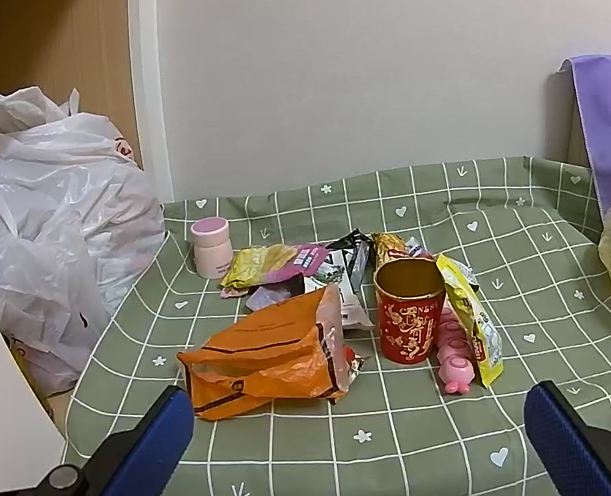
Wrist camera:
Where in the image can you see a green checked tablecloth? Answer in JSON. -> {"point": [361, 454]}
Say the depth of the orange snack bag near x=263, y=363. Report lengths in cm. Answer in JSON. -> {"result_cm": 29.1}
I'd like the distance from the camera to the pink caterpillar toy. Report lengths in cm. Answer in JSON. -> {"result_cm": 32.9}
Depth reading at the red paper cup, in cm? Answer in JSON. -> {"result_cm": 33.2}
